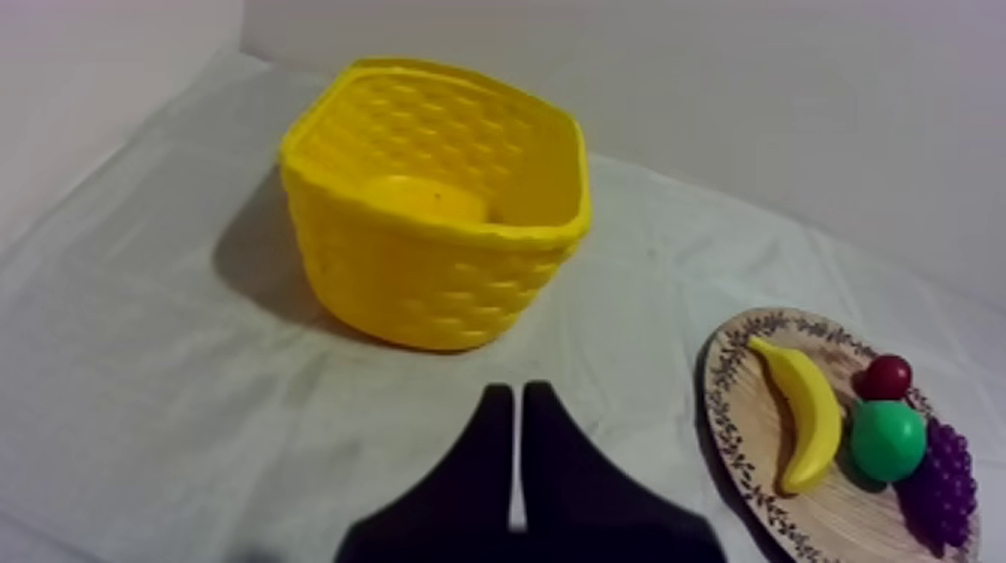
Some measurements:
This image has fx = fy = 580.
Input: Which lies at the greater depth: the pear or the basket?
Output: The pear
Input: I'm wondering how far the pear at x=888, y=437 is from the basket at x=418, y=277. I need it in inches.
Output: Roughly 14.7 inches
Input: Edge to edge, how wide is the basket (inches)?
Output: Roughly 7.0 inches
